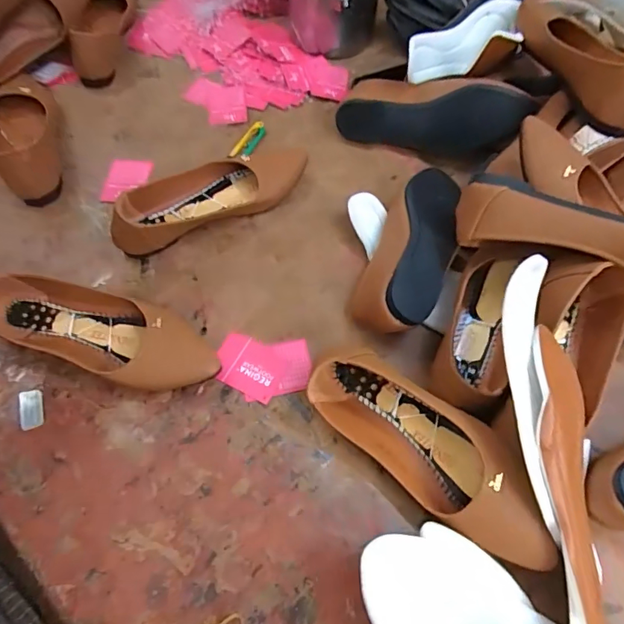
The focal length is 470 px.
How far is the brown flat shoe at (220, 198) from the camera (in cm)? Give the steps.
Edges: (110, 234), (308, 159)
Real size across the line of sight ≈ 25.2 cm
Size in pixels = √((308 - 110)² + (234 - 159)²) = 212 px
Depth = focal length × real size / size in pixels = 470 × 25.2 / 212 = 55.9 cm
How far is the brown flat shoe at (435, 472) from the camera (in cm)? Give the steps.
Edges: (306, 387), (558, 554)
Real size across the line of sight ≈ 26.5 cm
Size in pixels = √((558 - 306)² + (554 - 387)²) = 302 px
Depth = focal length × real size / size in pixels = 470 × 26.5 / 302 = 41.2 cm
